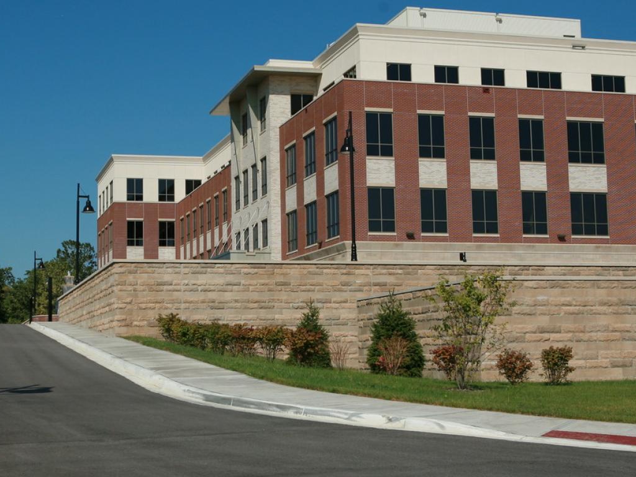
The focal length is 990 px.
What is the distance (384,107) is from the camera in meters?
44.8

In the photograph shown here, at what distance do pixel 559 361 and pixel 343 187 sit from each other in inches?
874

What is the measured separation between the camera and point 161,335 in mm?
33752

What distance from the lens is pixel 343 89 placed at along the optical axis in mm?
44085

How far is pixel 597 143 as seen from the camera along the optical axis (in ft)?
157

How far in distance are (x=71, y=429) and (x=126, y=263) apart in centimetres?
2145

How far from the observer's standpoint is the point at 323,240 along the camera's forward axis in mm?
46182

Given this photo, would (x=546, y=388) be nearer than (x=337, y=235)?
Yes

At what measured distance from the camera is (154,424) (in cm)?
1384

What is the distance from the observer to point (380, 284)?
120 ft

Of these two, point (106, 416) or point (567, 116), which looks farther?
point (567, 116)

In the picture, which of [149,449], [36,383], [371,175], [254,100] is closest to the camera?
[149,449]

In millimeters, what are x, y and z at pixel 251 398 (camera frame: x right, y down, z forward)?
(-1116, 2697, 16651)

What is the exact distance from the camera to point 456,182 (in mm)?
45476

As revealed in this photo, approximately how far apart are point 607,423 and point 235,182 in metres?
47.4

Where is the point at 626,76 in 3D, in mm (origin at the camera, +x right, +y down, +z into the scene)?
(16280, -8605, 53817)

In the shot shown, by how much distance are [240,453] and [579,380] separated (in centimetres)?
1572

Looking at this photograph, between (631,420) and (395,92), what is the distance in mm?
32165

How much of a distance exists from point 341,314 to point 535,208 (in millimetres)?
14871

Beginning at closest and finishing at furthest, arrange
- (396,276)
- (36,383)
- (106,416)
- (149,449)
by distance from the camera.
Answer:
(149,449), (106,416), (36,383), (396,276)

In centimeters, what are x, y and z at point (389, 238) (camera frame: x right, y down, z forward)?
(313, -1, 4414)

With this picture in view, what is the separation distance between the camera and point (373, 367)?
86.9 feet

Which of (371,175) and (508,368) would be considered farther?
(371,175)
